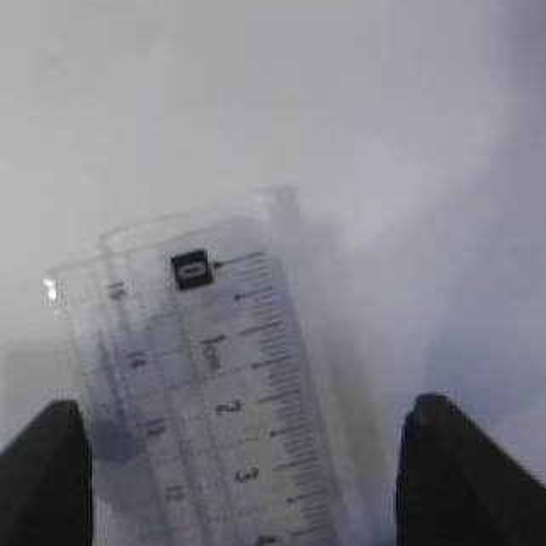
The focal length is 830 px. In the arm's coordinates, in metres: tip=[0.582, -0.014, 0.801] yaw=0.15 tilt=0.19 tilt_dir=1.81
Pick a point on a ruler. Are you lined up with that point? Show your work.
Ruler: at (186, 356)
Spot straight below the gripper: (240, 401)
Error right in the picture ≈ -0.008 m
Error up in the picture ≈ 0.006 m
Picture right, in the arm's axes = (cos(yaw), sin(yaw)) = (cos(0.15), sin(0.15)) = (0.989, 0.149)
Picture up, in the arm's axes = (-sin(yaw), cos(yaw)) = (-0.149, 0.989)
Move = error right × picture right + error up × picture up = -0.008 × (0.989, 0.149) + 0.006 × (-0.149, 0.989) = (-0.009, 0.005) m
Goal = tip + move = (0.582, -0.014) + (-0.009, 0.005) = (0.573, -0.009) m
Distance to move = √((-0.009)² + 0.005²) = 0.010 m
Lined up (within 0.02 m)? 0.010 < 0.02, so yes
